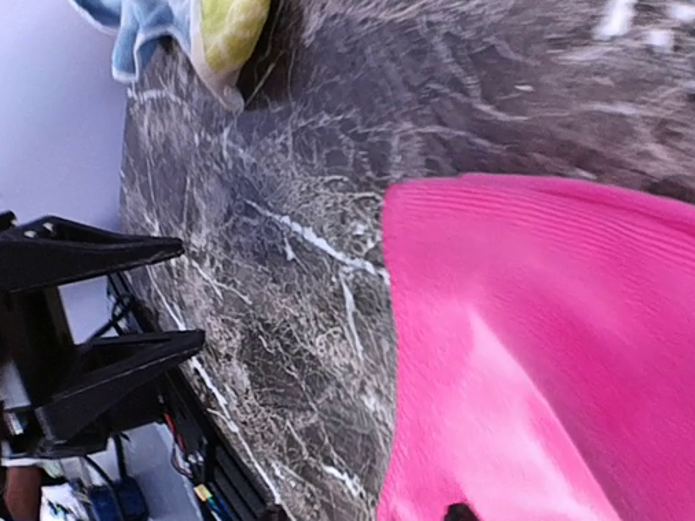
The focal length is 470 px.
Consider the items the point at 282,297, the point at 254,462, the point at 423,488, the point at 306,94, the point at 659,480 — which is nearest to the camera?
the point at 659,480

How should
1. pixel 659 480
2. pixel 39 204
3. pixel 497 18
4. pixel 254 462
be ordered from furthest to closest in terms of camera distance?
pixel 39 204
pixel 254 462
pixel 497 18
pixel 659 480

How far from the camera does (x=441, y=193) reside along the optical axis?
0.12 m

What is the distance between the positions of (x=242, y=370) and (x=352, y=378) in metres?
0.11

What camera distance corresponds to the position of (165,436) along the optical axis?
17.26 inches

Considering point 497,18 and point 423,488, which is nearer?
point 497,18

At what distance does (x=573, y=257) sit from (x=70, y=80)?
49.4cm

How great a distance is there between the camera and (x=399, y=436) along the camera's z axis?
0.15 meters

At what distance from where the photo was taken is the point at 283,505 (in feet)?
0.90

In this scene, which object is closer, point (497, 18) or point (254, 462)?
point (497, 18)

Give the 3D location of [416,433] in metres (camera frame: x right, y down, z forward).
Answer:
(0.023, 0.059, 0.151)

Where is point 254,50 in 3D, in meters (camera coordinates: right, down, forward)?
(-0.050, -0.112, 0.232)

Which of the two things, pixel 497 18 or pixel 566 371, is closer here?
pixel 566 371

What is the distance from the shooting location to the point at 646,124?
10.2 centimetres

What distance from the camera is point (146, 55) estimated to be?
1.044 ft

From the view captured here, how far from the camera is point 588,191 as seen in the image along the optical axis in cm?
10.3

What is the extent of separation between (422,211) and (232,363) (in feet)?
0.69

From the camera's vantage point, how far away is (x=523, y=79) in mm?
127

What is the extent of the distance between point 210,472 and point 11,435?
22.9 cm

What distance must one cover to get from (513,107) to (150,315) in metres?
0.39

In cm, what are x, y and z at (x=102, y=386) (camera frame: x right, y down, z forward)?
(-10.0, 5.0, 16.9)

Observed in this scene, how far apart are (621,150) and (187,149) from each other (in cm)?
27.5

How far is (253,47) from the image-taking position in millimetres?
219
